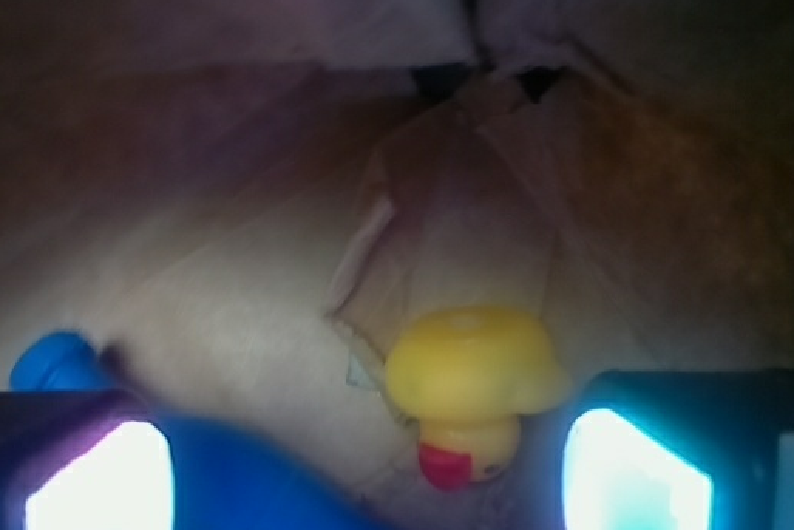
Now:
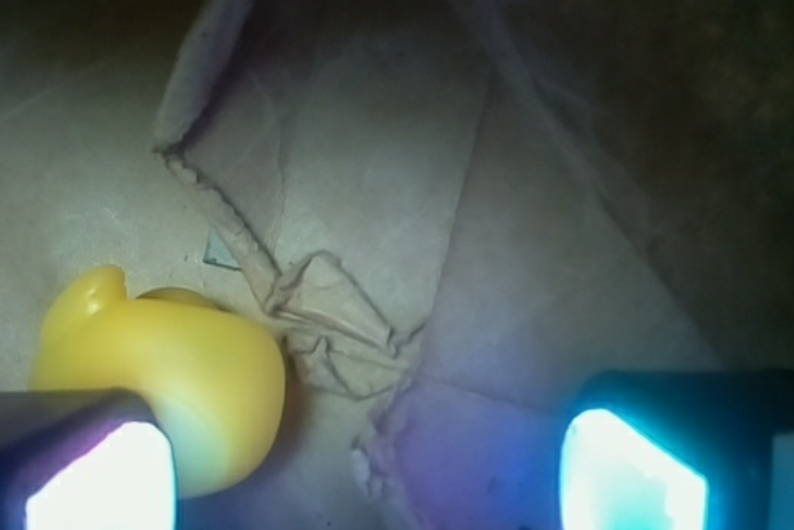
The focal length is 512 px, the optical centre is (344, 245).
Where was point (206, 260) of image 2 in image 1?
[348, 382]
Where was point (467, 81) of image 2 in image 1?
[536, 242]
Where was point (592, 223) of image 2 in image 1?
[631, 350]
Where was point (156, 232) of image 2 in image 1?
[310, 362]
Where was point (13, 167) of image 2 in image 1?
[186, 309]
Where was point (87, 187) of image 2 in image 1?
[251, 326]
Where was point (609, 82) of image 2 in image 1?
[642, 249]
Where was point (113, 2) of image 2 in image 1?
[257, 172]
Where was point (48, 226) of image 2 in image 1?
[222, 357]
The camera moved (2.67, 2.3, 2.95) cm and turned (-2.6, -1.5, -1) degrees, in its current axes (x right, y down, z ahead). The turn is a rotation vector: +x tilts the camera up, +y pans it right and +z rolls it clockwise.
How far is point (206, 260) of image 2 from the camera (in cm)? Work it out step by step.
Same point in image 1: (348, 382)
Lens distortion: small
With the camera's turn undone = (348, 382) rotated by (2.6, 1.5, 1) degrees = (359, 358)
Disparity in x = 359 − 206 = 153 px
Pixels from centre = 359 − 344 = 15 px
Depth = (focal length × move right − pixels from centre × move ahead) / disparity = (512 × 2.67 − 15 × 2.95) / 153 = (1367.04 − 44.25) / 153 = 1322.79 / 153 = 8.6 cm
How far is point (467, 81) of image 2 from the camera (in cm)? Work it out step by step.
Same point in image 1: (536, 242)
Lens distortion: small
With the camera's turn undone = (536, 242) rotated by (2.6, 1.5, 1) degrees = (552, 222)
Disparity in y = 222 − 81 = 141 px
Pixels from centre = 222 − 245 = -23 px
Depth = (focal length × move down − pixels from centre × move ahead) / disparity = (512 × 2.3 − (-23) × 2.95) / 141 = (1177.6 − (-67.85)) / 141 = 1245.45 / 141 = 8.8 cm
